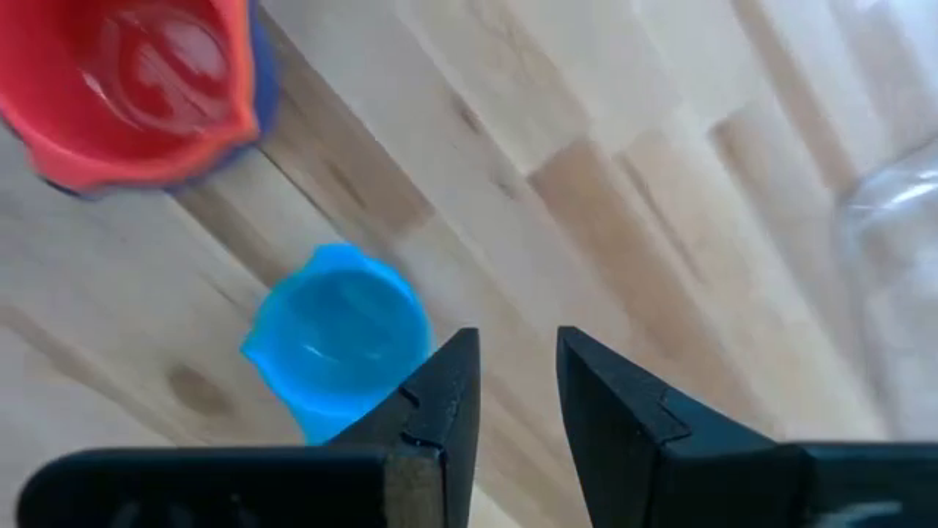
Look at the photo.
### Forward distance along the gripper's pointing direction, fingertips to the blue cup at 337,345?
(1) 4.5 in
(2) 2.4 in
1

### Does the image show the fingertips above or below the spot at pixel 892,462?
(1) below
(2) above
2

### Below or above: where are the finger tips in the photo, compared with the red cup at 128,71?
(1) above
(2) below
2

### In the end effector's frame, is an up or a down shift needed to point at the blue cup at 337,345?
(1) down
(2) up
1

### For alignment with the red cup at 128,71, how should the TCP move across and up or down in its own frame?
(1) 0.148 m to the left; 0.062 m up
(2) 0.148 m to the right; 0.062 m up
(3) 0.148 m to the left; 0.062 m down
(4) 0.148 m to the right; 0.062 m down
1

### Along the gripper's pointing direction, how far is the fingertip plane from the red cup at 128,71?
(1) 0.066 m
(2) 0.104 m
2

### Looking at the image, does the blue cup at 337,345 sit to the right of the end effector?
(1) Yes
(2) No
2

